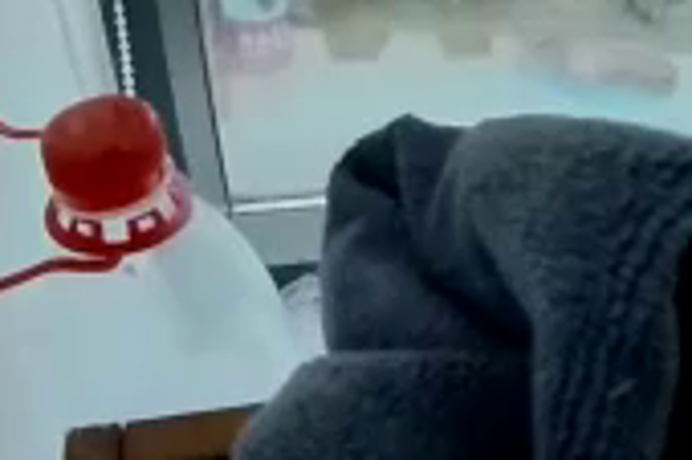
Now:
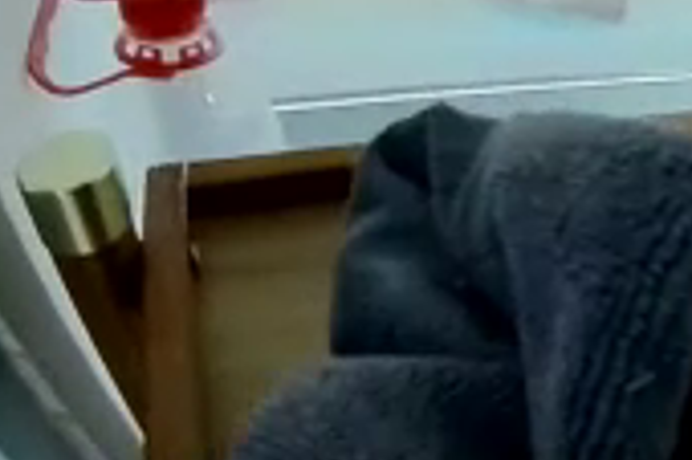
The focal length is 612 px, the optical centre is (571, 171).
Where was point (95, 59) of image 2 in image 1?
[18, 235]
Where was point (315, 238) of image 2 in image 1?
out of view
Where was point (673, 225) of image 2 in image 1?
on the gripper
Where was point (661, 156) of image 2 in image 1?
on the gripper
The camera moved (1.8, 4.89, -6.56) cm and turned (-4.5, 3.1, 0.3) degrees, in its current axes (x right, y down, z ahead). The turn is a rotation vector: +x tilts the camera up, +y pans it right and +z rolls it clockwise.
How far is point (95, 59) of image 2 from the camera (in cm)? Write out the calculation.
In image 1: (18, 235)
Lens distortion: too large to triangulate
Depth by eye: about 18.9 cm
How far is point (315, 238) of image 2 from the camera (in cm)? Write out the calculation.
In image 1: out of view, so can't triangulate
Depth by eye: about 18.6 cm
